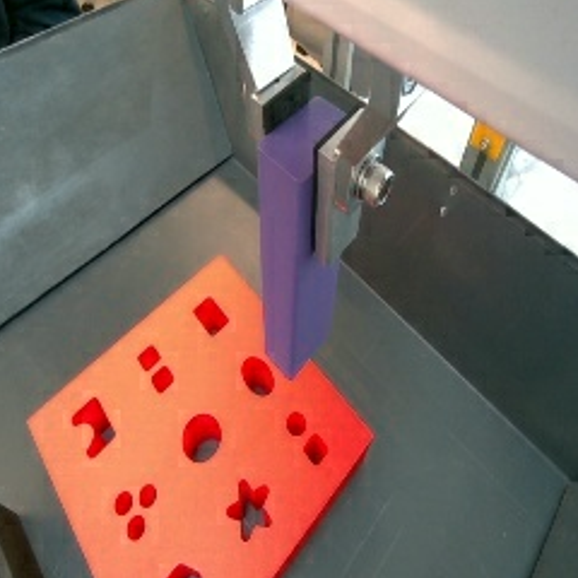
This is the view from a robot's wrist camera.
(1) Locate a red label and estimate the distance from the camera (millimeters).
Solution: Not in frame
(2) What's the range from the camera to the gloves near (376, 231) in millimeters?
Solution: Not in this picture
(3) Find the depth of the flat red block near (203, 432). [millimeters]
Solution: 367
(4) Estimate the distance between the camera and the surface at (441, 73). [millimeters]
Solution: 70
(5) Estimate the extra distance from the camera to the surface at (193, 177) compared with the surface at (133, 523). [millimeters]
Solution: 254
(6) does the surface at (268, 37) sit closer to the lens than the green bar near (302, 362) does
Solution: Green bar not found
